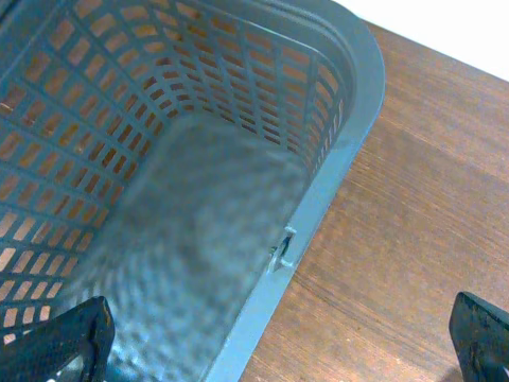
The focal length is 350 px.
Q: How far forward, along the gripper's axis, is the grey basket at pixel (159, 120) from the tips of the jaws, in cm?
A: 40.3 cm
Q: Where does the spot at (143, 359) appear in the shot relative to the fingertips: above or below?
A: below
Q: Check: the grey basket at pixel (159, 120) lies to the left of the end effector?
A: yes
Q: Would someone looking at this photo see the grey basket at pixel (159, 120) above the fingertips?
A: yes
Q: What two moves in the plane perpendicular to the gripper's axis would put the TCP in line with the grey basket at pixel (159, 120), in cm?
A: 17.5 cm to the left, 4.9 cm down
